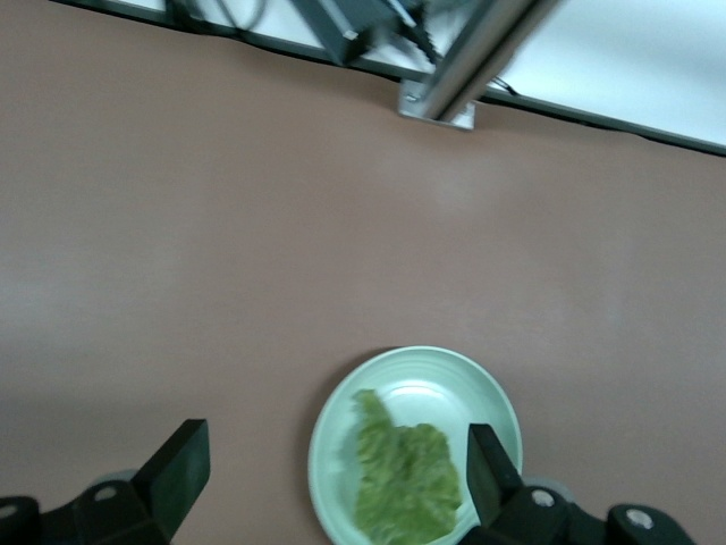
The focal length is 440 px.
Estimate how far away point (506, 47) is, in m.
0.342
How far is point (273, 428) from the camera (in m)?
0.377
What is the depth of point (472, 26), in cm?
33.1
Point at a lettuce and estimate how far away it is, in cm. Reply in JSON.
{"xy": [410, 494], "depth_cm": 38.4}
